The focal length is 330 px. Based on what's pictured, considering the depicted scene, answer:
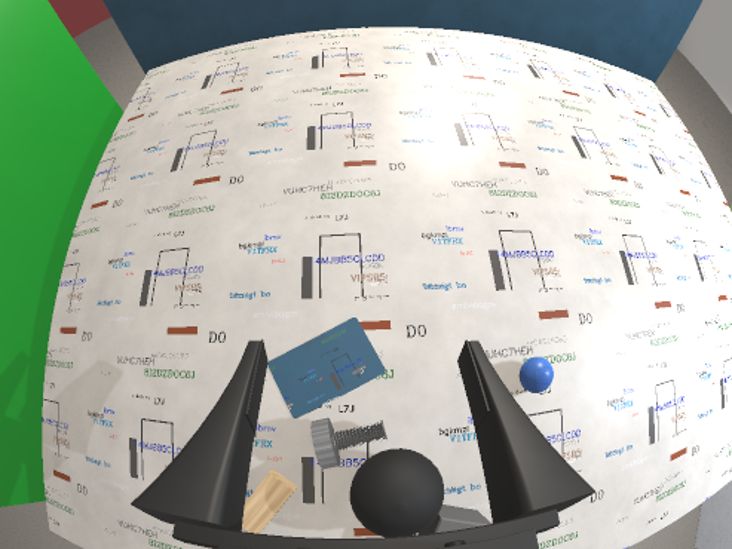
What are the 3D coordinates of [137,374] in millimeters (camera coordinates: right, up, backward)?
(-221, -95, -255)

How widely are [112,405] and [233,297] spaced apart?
6.95 inches

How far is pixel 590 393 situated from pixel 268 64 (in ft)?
1.958

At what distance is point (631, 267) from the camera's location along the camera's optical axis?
0.976 feet

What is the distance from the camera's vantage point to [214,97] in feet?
1.325

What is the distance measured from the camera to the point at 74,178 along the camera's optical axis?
0.430 metres

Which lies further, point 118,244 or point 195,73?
point 195,73

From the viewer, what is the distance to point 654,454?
0.716 feet

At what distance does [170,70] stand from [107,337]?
0.494m

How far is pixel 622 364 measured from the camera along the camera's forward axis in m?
0.257

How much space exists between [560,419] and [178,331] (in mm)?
362

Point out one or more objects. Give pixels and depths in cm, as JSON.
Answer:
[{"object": "card", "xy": [325, 368], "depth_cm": 26.1}, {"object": "block", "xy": [266, 502], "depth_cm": 20.5}, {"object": "bolt", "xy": [340, 439], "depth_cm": 21.8}, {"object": "ball", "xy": [397, 493], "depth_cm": 16.8}]

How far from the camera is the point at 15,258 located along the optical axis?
296 millimetres

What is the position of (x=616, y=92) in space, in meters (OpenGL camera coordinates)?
(0.479, 0.350, -0.434)

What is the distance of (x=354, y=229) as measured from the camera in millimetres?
311

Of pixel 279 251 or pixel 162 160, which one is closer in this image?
pixel 279 251

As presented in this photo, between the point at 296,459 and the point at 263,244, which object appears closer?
the point at 296,459

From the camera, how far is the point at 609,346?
0.869 feet
